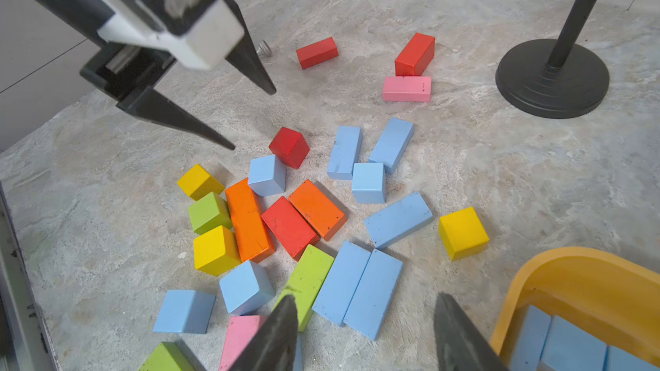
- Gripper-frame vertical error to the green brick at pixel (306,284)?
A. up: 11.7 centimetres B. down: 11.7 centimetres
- B.
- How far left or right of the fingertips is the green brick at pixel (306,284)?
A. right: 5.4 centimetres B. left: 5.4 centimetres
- B.
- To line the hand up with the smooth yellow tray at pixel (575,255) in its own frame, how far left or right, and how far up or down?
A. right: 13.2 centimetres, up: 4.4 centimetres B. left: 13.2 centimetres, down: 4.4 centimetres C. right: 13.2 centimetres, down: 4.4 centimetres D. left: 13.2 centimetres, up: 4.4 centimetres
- C.
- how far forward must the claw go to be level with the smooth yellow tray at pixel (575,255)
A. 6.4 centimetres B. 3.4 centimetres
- A.
